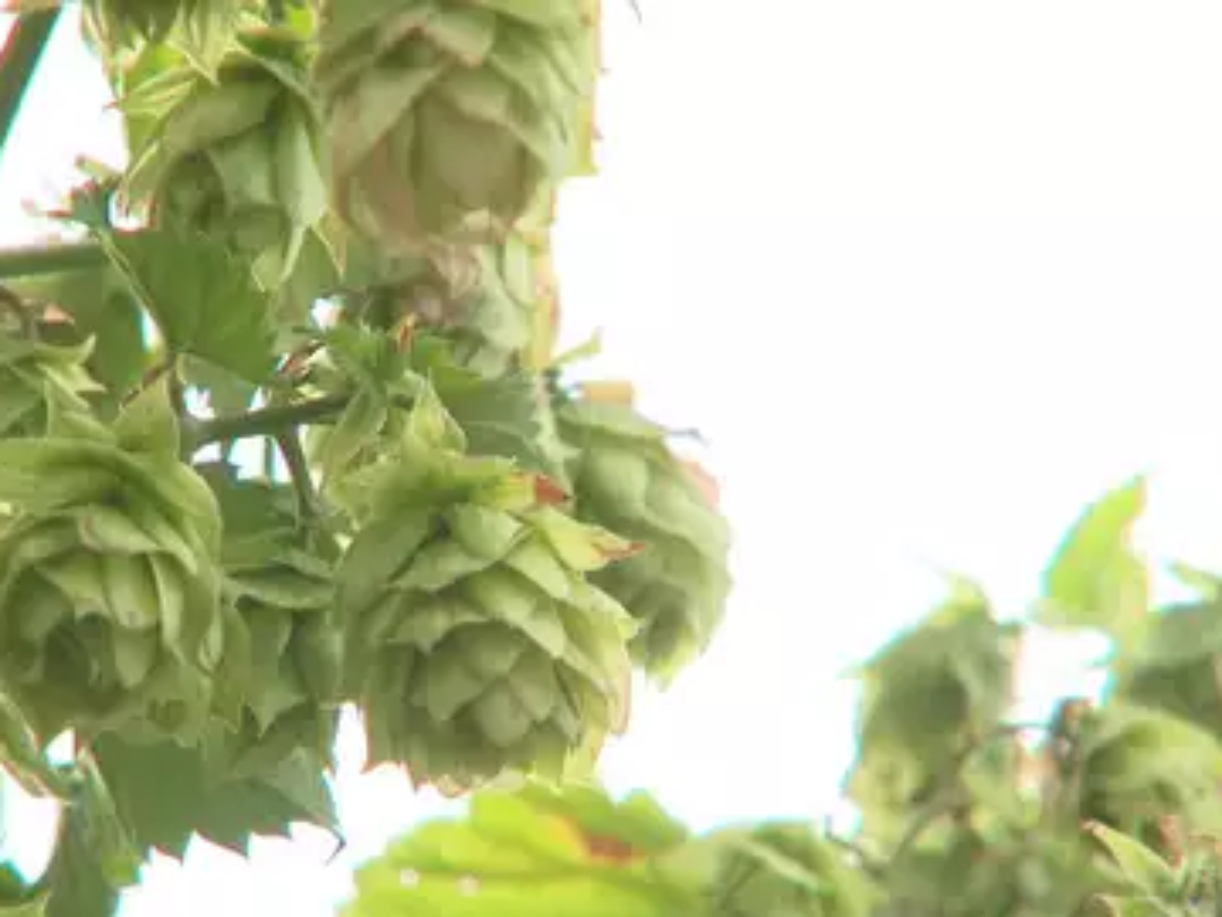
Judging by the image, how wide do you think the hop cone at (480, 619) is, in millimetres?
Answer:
roughly 28 mm
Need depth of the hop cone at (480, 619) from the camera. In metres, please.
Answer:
roughly 0.38 m
